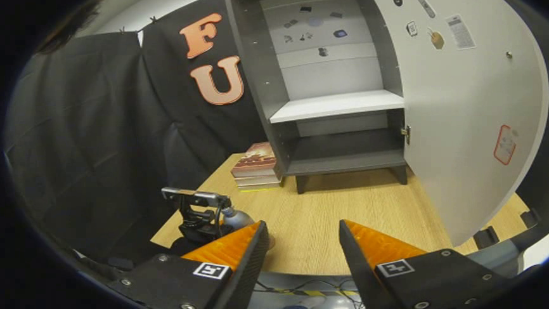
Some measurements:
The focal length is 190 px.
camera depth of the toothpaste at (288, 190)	can't see any toothpaste
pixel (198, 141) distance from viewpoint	106.9 cm
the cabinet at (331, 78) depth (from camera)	70.7 cm
